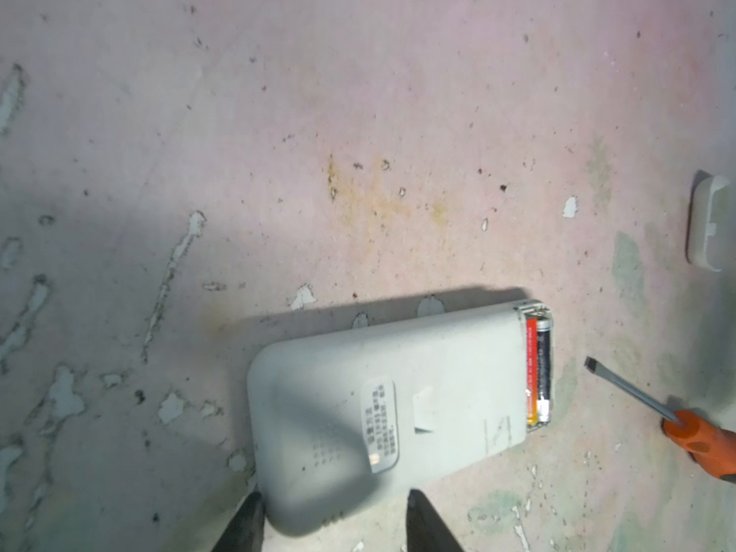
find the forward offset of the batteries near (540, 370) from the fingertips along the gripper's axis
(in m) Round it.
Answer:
About 0.05m.
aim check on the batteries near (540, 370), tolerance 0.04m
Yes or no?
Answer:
no
